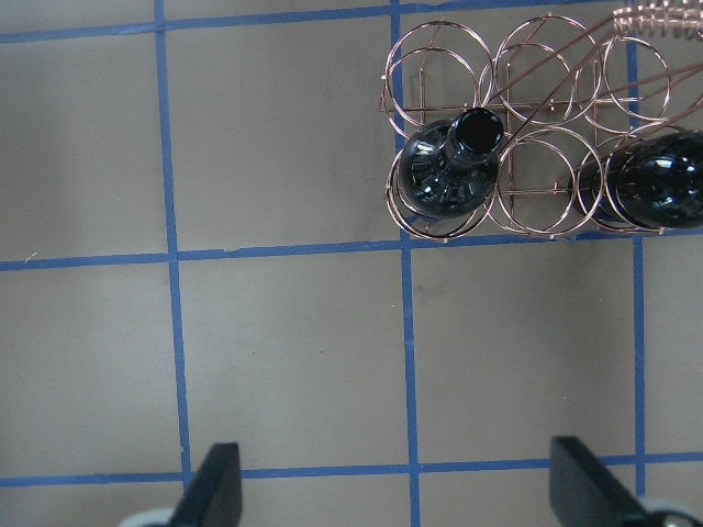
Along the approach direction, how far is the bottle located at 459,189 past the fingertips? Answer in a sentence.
The axial distance from the jaws to the bottle located at 459,189 is 19.4 cm.

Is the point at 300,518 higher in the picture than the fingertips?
No.

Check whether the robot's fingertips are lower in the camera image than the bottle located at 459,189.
Yes.

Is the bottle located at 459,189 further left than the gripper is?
No.

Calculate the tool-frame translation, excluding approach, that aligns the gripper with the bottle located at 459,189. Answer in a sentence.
The sideways and vertical offset from the gripper's axis to the bottle located at 459,189 is 5.9 cm to the right and 9.1 cm up.

